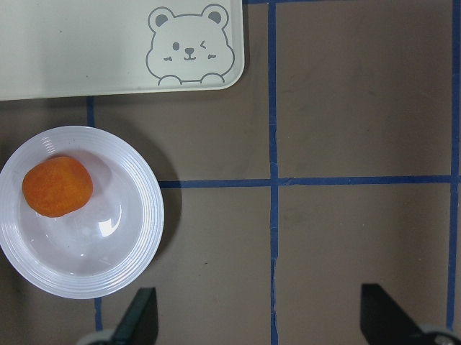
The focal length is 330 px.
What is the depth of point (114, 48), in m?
0.434
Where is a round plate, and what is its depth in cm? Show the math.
Position in the image: (85, 253)
Edges: (81, 126), (81, 297)
Apparent size = 297 - 126 = 171 px
Physical size ≈ 22.3 cm
Distance = focal length * physical size / apparent size = 330 * 22.3 / 171 = 43.0 cm
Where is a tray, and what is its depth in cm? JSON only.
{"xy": [65, 48], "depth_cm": 43.6}
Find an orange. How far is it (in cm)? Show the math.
Position in the image: (58, 185)
Edges: (47, 160), (67, 212)
Apparent size = sqrt((67 - 47)^2 + (212 - 160)^2) = 56 px
Physical size ≈ 6.6 cm
Distance = focal length * physical size / apparent size = 330 * 6.6 / 56 = 38.9 cm
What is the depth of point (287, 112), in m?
0.437
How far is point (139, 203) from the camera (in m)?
0.429
